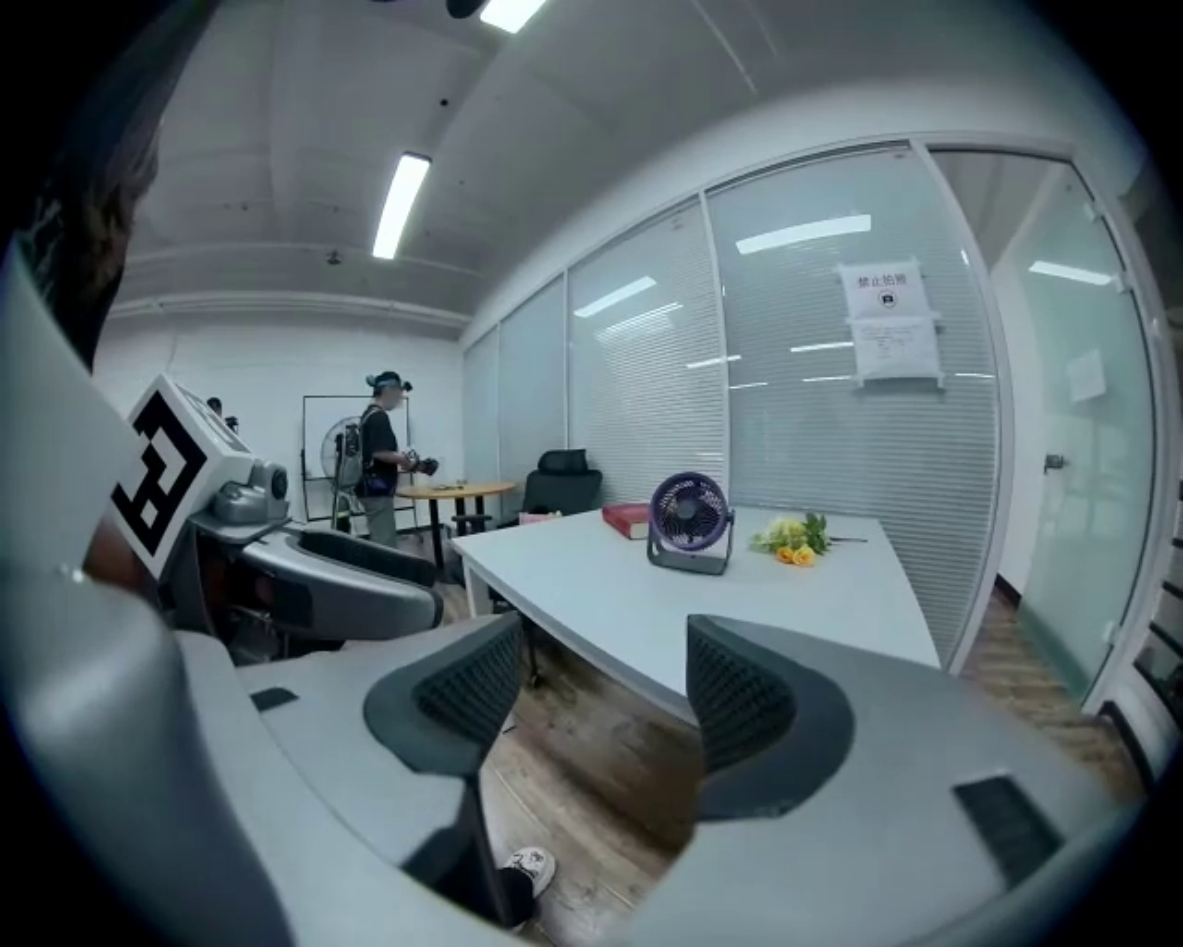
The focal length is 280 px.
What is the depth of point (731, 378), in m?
1.15
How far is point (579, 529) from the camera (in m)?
0.89
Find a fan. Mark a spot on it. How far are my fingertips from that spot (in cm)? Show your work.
Where the fingertips would meet: at (578, 614), depth ≈ 10.7 cm
Fan: at (688, 507), depth ≈ 53.4 cm
Forward = object depth - fingertip depth = 53.4 - 10.7 = 42.7 cm
Right of the fingertips ≈ 18.9 cm
Down from the fingertips ≈ -0.3 cm
Distance = √(forward² + right² + down²) = √(42.7² + 18.9² + (-0.3)²) = 46.7 cm
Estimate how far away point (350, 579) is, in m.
0.10
